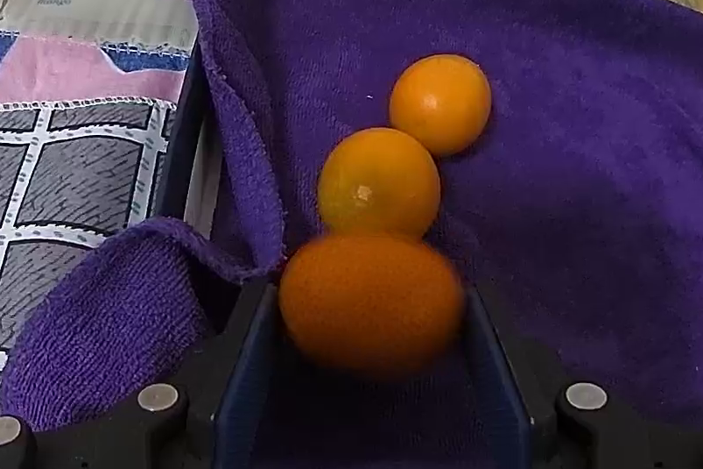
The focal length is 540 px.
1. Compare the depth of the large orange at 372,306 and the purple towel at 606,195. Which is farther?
The purple towel, I'd say.
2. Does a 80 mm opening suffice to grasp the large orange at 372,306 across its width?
Yes.
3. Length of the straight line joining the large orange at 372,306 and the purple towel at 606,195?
roughly 128 mm
